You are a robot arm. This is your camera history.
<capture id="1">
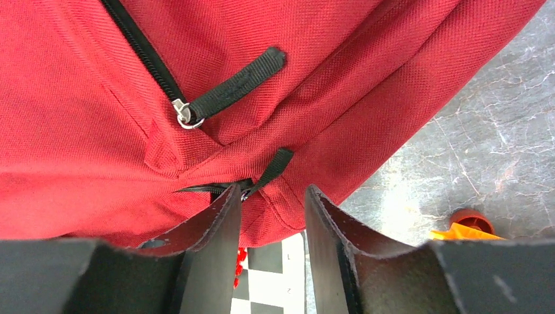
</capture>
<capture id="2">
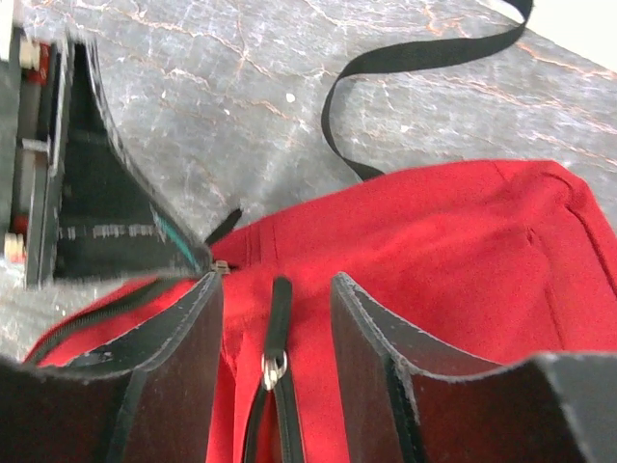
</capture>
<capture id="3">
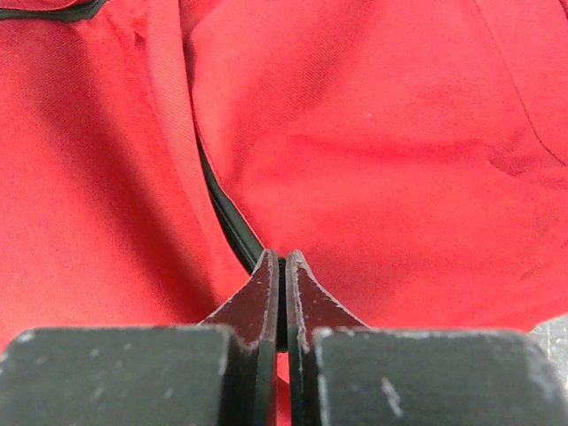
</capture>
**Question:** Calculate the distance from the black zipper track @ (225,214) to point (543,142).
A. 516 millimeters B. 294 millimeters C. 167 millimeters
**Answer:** C.

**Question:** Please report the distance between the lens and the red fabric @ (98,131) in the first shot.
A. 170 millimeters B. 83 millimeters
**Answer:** A.

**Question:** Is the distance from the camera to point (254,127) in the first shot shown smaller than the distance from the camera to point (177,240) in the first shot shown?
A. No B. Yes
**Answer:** A.

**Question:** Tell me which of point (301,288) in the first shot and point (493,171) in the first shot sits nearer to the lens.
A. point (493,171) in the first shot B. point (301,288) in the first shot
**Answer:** A.

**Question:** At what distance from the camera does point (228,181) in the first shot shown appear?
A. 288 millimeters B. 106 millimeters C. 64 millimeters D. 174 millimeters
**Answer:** D.

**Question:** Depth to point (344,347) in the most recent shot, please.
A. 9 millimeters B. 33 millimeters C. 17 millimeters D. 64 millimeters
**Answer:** B.

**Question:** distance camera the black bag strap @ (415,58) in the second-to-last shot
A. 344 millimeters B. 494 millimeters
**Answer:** A.

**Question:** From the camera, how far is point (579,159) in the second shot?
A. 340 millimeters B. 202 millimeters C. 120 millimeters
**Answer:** A.

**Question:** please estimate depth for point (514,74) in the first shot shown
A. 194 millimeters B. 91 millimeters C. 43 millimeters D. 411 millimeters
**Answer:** A.

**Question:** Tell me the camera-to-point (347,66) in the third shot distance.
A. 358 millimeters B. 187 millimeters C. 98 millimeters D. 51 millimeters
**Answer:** B.

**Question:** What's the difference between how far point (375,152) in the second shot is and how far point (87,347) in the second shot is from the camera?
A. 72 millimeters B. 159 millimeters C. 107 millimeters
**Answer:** C.

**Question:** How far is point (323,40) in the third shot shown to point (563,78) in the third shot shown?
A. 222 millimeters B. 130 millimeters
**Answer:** B.

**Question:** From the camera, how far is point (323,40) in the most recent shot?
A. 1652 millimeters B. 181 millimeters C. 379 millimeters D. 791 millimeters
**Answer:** B.

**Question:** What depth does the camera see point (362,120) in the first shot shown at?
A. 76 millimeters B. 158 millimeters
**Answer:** B.

